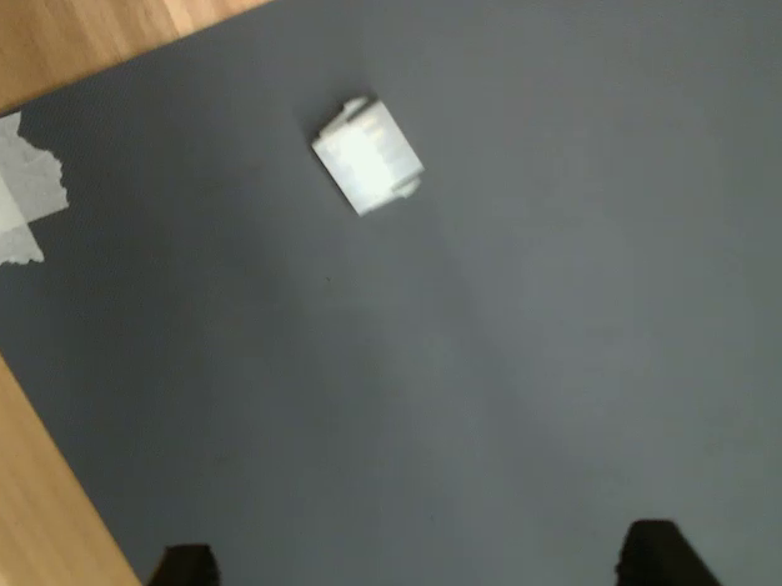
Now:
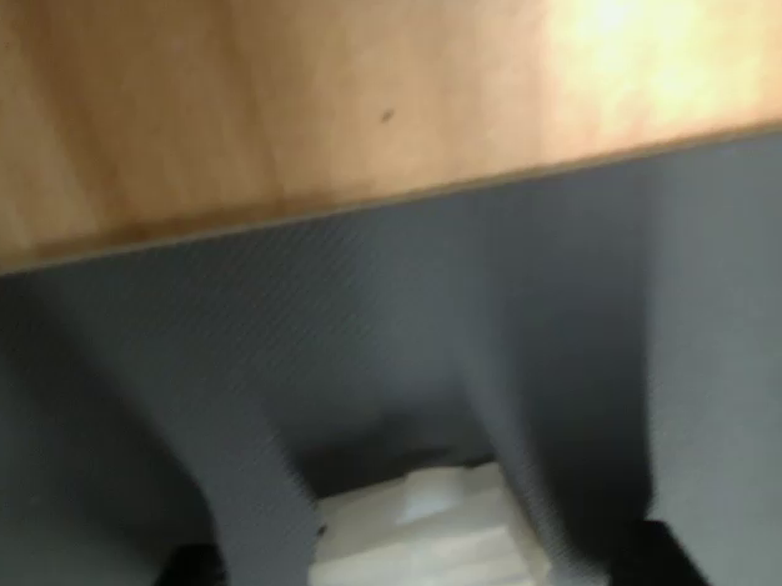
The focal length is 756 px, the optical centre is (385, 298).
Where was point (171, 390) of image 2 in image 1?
[242, 94]
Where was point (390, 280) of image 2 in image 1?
[320, 23]
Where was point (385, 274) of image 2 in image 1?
[318, 20]
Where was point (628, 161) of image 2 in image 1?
out of view
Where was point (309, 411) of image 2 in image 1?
[299, 98]
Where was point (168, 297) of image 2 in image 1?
[237, 44]
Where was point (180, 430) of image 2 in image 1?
[247, 117]
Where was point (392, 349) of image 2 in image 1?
[327, 58]
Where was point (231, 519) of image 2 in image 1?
[274, 171]
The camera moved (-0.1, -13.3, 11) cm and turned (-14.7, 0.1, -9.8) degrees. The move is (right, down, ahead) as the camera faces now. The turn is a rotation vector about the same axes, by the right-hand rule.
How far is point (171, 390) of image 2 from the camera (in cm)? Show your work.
Match in image 1: (242, 94)
Lens distortion: small
Corrected for the turn = (242, 94) rotated by (14.7, -0.1, 9.8) degrees = (283, -160)
Parallax in y = -160 − 390 = -550 px
Pixels from centre = -160 − 298 = -458 px
Depth = (focal length × move down − pixels from centre × move ahead) ÷ parallax = (756 × (-13.3) − (-458) × 11) ÷ (-550) = (-10054.8 − (-5038)) ÷ (-550) = -5016.8 ÷ (-550) = 9.1 cm
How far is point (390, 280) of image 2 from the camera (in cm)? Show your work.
Match in image 1: (320, 23)
Lens distortion: small
Corrected for the turn = (320, 23) rotated by (14.7, -0.1, 9.8) degrees = (382, -233)
Parallax in y = -233 − 280 = -513 px
Pixels from centre = -233 − 298 = -531 px
Depth = (focal length × move down − pixels from centre × move ahead) ÷ parallax = (756 × (-13.3) − (-531) × 11) ÷ (-513) = (-10054.8 − (-5841)) ÷ (-513) = -4213.8 ÷ (-513) = 8.2 cm
